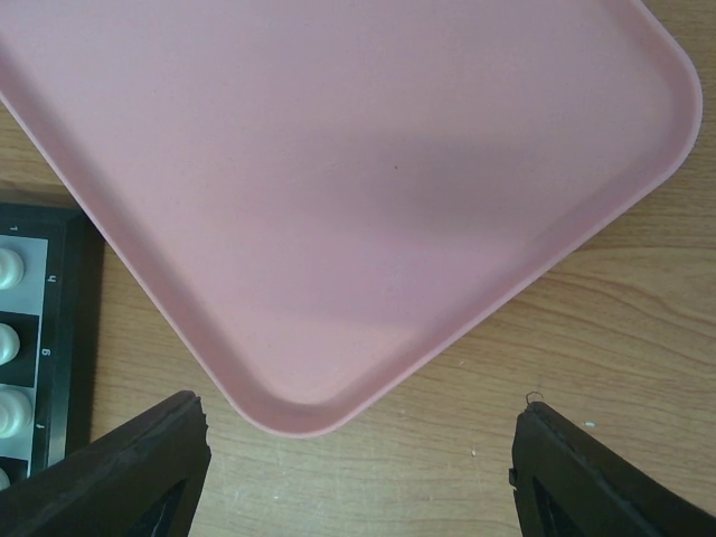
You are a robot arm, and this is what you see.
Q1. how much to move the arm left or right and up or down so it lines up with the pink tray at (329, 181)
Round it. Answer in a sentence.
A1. Move 1 inch left and 1 inch up to align with the pink tray.

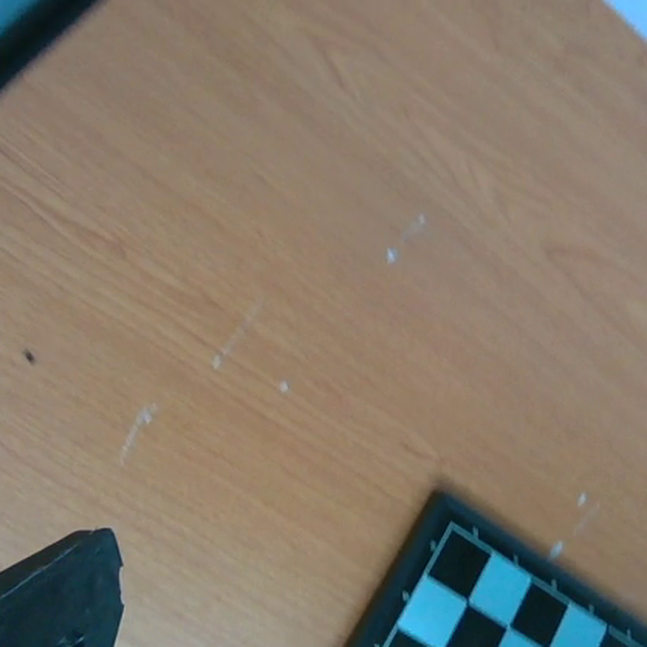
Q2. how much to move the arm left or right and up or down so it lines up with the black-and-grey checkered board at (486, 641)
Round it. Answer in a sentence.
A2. Move 2 inches right and 9 inches down to align with the black-and-grey checkered board.

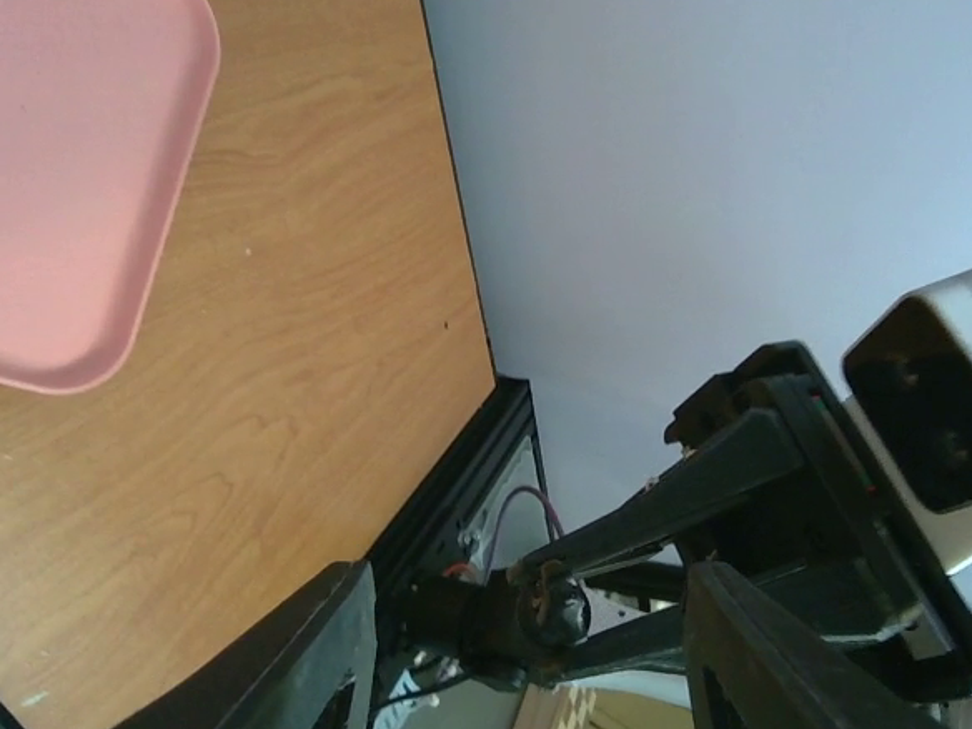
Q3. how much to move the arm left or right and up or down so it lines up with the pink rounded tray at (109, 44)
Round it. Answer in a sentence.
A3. Move 8 inches left and 3 inches up to align with the pink rounded tray.

